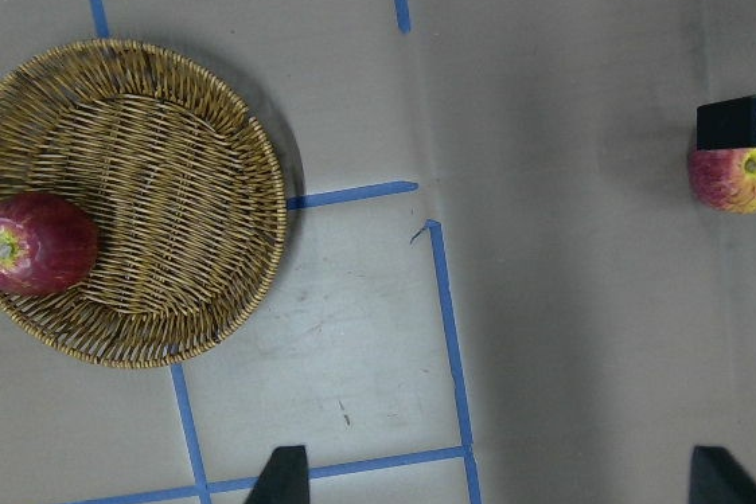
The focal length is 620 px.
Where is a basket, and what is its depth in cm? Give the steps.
Pixel: (117, 125)
Endpoints: (143, 43), (143, 367)
Apparent span = 367 - 43 = 324 px
Actual span ≈ 24.7 cm
Distance = focal length · actual span / apparent span = 620 · 24.7 / 324 = 47.3 cm
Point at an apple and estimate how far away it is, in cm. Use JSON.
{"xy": [745, 179], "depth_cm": 45.0}
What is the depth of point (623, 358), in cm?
53.7
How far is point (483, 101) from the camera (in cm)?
50.5
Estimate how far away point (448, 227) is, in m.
0.52
